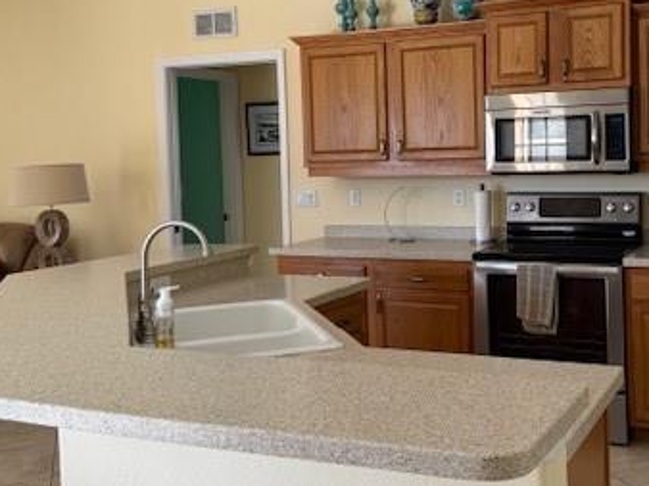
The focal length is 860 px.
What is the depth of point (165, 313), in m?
2.35
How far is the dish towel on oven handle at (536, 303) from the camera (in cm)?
412.9
